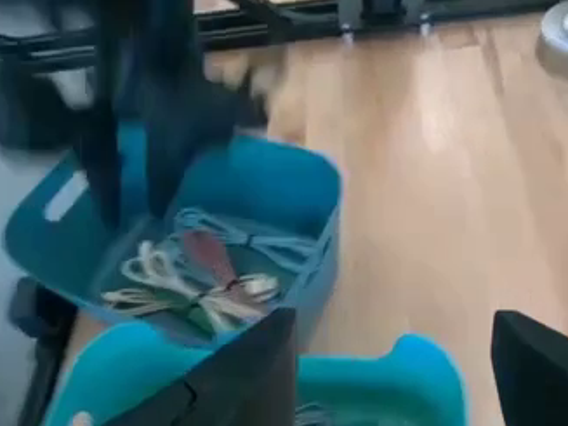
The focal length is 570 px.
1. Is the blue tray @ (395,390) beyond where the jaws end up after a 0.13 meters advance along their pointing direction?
yes
